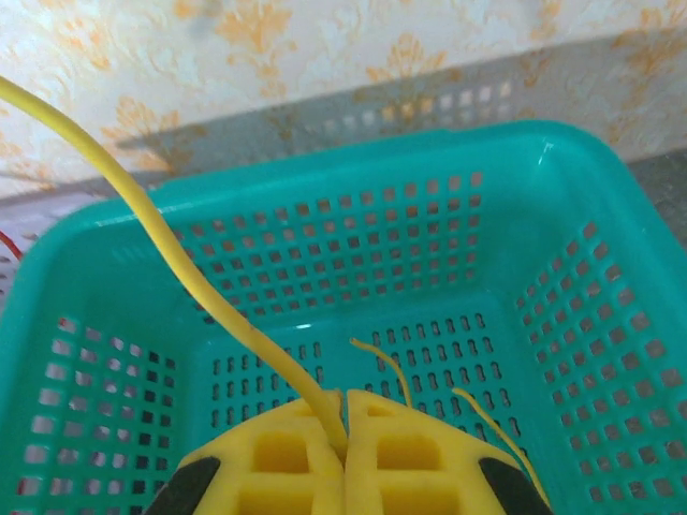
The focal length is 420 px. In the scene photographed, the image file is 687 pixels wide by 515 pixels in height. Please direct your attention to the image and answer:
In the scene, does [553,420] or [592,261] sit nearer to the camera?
[592,261]

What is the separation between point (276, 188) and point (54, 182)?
148 mm

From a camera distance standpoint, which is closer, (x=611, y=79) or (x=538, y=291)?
(x=538, y=291)

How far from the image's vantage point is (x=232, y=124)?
0.231 meters

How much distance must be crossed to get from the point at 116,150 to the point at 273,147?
86 mm

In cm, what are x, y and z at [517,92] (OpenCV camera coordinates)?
(9.9, -9.4, 24.4)

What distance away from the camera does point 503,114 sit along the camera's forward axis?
25.4 centimetres

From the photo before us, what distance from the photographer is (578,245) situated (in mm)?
182

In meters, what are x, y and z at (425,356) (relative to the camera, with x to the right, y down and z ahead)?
(0.045, 0.060, 0.245)

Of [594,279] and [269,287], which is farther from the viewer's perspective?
[269,287]

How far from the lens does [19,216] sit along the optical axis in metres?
0.234

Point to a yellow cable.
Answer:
[194, 291]

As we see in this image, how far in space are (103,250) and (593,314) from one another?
0.223m

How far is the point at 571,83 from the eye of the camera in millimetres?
244

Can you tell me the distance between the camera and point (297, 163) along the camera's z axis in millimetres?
196

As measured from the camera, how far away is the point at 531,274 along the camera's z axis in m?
0.217

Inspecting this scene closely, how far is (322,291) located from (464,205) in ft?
0.302

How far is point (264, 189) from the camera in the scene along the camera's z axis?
19.3 centimetres

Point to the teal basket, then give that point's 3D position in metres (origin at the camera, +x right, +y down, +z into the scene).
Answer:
(558, 215), at (0.095, -0.018, 0.188)
